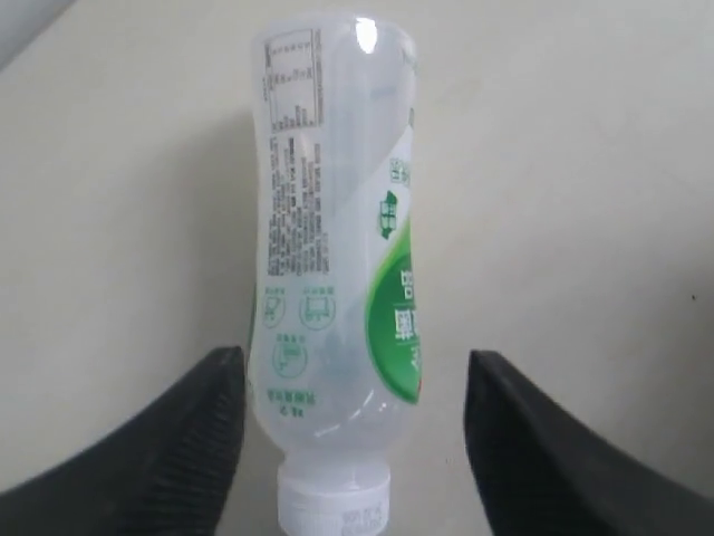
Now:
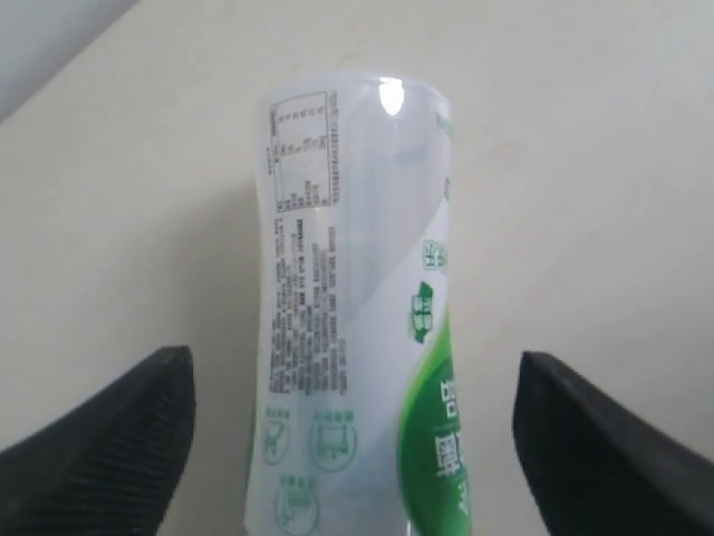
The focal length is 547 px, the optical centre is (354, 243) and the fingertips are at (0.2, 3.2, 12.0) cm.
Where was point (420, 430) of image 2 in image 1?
[383, 304]
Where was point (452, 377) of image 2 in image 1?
[410, 269]
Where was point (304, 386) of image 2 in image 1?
[295, 269]
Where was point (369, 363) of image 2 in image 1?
[346, 251]
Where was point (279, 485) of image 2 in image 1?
[276, 341]
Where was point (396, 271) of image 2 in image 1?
[368, 181]
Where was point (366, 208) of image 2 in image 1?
[345, 129]
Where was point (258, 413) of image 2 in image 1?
[258, 292]
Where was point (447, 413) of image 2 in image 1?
[405, 295]
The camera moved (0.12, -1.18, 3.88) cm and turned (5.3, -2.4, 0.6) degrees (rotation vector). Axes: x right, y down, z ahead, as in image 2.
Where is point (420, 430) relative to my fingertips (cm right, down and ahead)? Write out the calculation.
Match in image 1: (383, 304)
Lens distortion: small
Corrected for the turn = (383, 304) rotated by (-5.3, 2.4, -0.6) degrees = (408, 356)
Disparity in y = 356 - 430 = -74 px
Pixels from centre = 356 - 243 = 113 px
Depth = (focal length * move down - pixels from centre * move ahead) / disparity = (547 * (-1.18) - 113 * 3.88) / (-74) = (-645.46 - 438.44) / (-74) = -1083.9 / (-74) = 14.6 cm
Right of the camera = (x - centre x) * depth / focal length = (420 - 354) * 14.6 / 547 = 1.8 cm
Down from the camera = (y - centre y) * depth / focal length = (430 - 243) * 14.6 / 547 = 5.0 cm
From the fingertips = (right, down, depth) - fingertips = (1.8, 5.0, 14.6) - (0.2, 3.2, 12.0) = (1.6, 1.8, 2.6) cm
If I closed now, would that point be between the fingertips? no
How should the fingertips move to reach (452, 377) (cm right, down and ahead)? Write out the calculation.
Match in image 1: (410, 269)
Lens distortion: small
Corrected for the turn = (410, 269) rotated by (-5.3, 2.4, -0.6) degrees = (434, 320)
Disparity in y = 320 - 377 = -57 px
Pixels from centre = 320 - 243 = 77 px
Depth = (focal length * move down - pixels from centre * move ahead) / disparity = (547 * (-1.18) - 77 * 3.88) / (-57) = (-645.46 - 298.76) / (-57) = -944.22 / (-57) = 16.6 cm
Right of the camera = (x - centre x) * depth / focal length = (452 - 354) * 16.6 / 547 = 3.0 cm
Down from the camera = (y - centre y) * depth / focal length = (377 - 243) * 16.6 / 547 = 4.1 cm
From the fingertips = (right, down, depth) - fingertips = (3.0, 4.1, 16.6) - (0.2, 3.2, 12.0) = (2.8, 0.9, 4.6) cm
If I closed now, would that point be between the fingertips? no
